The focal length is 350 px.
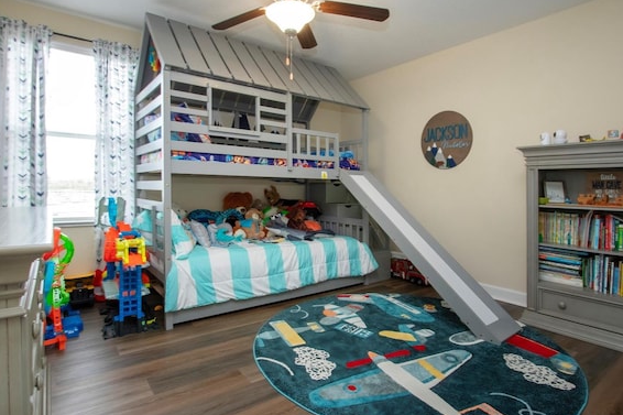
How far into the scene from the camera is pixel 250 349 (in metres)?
2.37

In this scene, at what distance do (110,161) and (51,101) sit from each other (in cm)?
71

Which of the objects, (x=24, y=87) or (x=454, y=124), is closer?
(x=24, y=87)

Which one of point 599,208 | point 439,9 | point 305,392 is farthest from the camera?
point 439,9

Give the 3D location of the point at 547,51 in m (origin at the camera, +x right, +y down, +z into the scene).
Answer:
(2.12, -1.40, 3.18)

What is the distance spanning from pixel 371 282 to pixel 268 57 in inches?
106

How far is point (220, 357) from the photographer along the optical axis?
2.27 metres

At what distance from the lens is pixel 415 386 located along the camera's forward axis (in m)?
1.91

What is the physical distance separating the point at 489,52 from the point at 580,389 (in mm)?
3085

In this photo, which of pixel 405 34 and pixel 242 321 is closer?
pixel 242 321

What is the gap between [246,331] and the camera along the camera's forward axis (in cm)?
267

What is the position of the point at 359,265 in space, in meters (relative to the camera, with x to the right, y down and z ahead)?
(0.52, 0.63, 3.79)

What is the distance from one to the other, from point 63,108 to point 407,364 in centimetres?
374

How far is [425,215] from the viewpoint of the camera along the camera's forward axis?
4208 mm

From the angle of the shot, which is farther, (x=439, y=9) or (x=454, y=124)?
(x=454, y=124)

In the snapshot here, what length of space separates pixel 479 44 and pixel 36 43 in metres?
4.15

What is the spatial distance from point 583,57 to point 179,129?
11.2 feet

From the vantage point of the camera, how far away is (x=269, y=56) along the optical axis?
12.3 ft

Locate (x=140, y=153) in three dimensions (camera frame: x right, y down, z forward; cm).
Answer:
(-166, -52, 346)

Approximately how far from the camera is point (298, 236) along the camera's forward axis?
3785 millimetres

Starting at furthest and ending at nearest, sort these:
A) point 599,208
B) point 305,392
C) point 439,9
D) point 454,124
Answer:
point 454,124, point 439,9, point 599,208, point 305,392

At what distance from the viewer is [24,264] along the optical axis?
698 millimetres

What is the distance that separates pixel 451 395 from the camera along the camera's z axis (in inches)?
72.0
